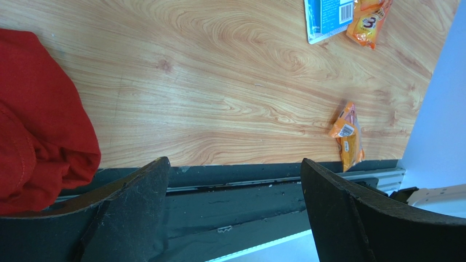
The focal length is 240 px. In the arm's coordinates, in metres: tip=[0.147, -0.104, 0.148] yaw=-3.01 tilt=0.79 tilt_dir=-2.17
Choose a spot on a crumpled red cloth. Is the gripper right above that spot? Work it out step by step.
Crumpled red cloth: at (38, 120)
Going straight down, the gripper lands at: (163, 116)
Gap right in the picture ≈ -0.105 m
Gap up in the picture ≈ 0.017 m
Picture right, in the arm's axes = (cos(yaw), sin(yaw)) = (cos(-3.01), sin(-3.01)) = (-0.991, -0.131)
Picture up, in the arm's axes = (-sin(yaw), cos(yaw)) = (0.131, -0.991)
Move = gap right · picture right + gap up · picture up = -0.105 · (-0.991, -0.131) + 0.017 · (0.131, -0.991) = (0.106, -0.003) m
Target = tip + move = (0.147, -0.104) + (0.106, -0.003) = (0.253, -0.107) m
Distance to move = √(0.106² + (-0.003)²) = 0.106 m
Lined up (within 0.02 m)? 0.106 ≥ 0.02, so no
